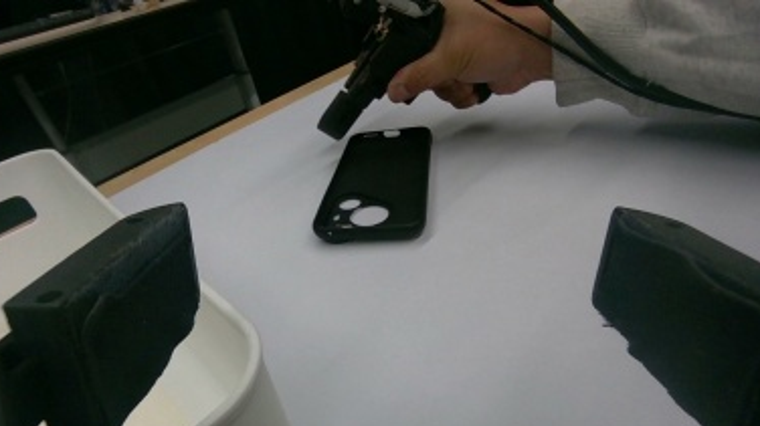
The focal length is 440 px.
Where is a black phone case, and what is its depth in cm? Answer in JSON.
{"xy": [378, 182], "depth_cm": 35.8}
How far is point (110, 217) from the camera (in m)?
0.21
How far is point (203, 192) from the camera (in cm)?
40.7
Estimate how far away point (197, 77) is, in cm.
201.4
